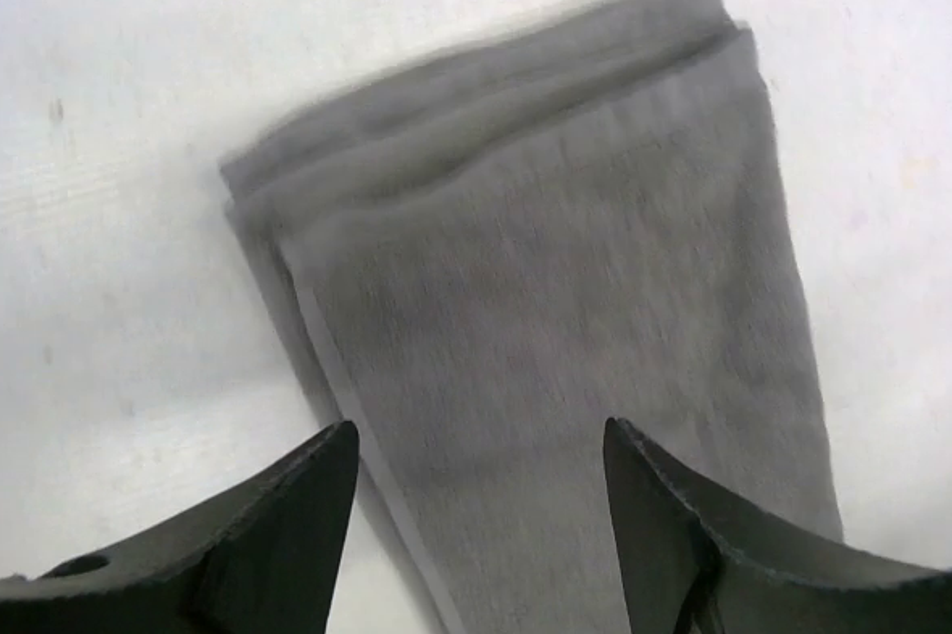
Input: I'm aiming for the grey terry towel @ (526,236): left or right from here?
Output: Right.
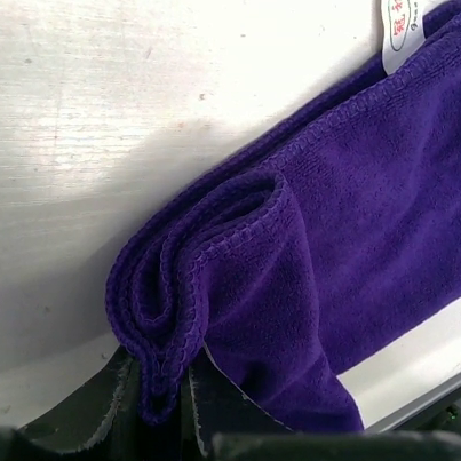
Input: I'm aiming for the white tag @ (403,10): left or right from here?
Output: Right.
